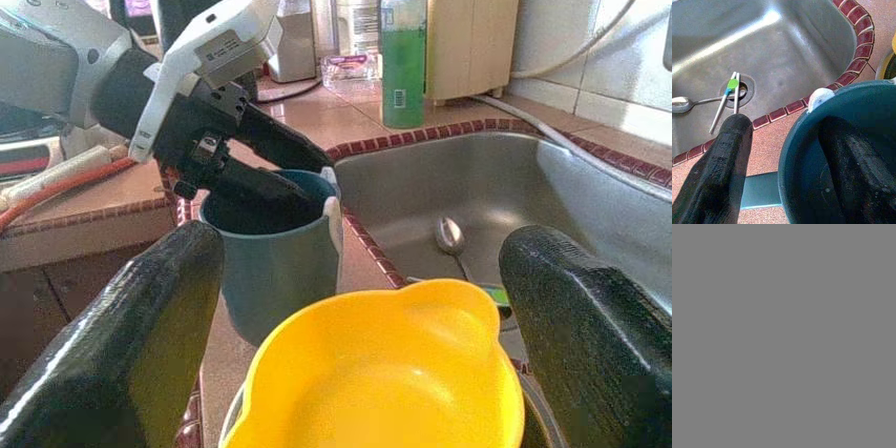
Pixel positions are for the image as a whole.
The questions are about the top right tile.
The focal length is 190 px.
[request] Are the camera and the spot at pixel <827, 144> separated by more than 0.041 m? Yes or no?
[reply] yes
[request] Does the spot at pixel <798, 97> appear closer to the camera than the spot at pixel <700, 79> in this picture? Yes or no?
[reply] yes
[request] Answer this for the image: the spoon @ <682, 103> closer to the camera than the spot at pixel <815, 194>? Yes or no?
[reply] no
[request] How far does the spot at pixel <849, 19> lie from the point of view of this shot?
[reply] It's about 0.228 m away.
[request] Check whether the spot at pixel <687, 66> lies at a greater depth than the spot at pixel <693, 15>. Yes or no?
[reply] yes
[request] how far apart the spoon @ <682, 103> and the spot at pixel <687, 66>
[reply] 0.106 m
[request] If you stretched a string from the spot at pixel <798, 97> straight to the spot at pixel <815, 194>, how long would it be?
[reply] About 0.258 m, straight-line.
